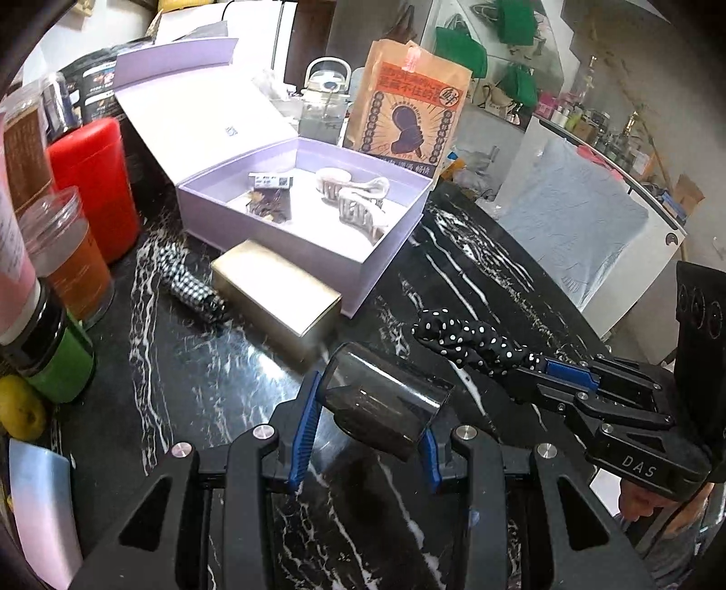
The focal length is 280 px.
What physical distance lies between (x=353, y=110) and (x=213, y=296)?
14.21 inches

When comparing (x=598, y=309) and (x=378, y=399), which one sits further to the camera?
(x=598, y=309)

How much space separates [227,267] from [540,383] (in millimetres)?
225

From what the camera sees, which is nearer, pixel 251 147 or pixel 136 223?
pixel 136 223

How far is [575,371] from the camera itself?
0.133 m

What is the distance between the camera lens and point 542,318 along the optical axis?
29.1cm

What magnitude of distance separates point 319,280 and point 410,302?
98 mm

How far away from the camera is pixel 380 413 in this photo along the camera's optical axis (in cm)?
8.8

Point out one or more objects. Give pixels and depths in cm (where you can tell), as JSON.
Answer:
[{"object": "smoky cap", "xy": [386, 404], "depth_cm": 8.8}, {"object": "lilac box", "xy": [390, 254]}]

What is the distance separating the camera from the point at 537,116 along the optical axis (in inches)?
46.71

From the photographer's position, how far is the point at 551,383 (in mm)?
123

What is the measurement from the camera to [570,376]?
0.135 metres

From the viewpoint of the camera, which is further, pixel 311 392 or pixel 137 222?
pixel 137 222

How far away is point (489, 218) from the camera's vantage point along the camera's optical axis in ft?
1.439

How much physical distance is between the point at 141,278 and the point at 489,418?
344 mm

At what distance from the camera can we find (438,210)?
0.404 m

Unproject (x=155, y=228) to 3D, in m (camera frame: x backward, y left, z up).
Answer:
(-0.263, 0.254, 0.097)

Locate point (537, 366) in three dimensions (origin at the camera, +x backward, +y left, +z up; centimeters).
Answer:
(-14.3, -10.6, -3.6)
